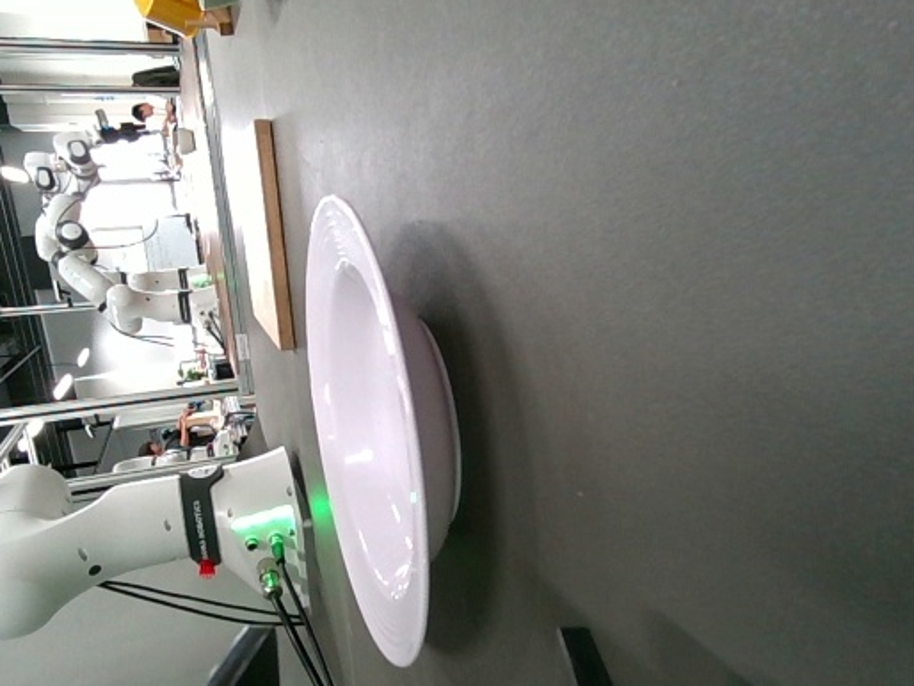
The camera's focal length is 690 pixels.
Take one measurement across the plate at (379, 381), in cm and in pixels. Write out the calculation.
Physical size ≈ 16.7 cm
Opposite edges: (354, 214), (419, 648)
Size in pixels = √((419 − 354)² + (648 − 214)²) = 439 px
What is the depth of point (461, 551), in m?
0.308
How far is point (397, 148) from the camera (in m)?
0.314
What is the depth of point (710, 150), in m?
0.133
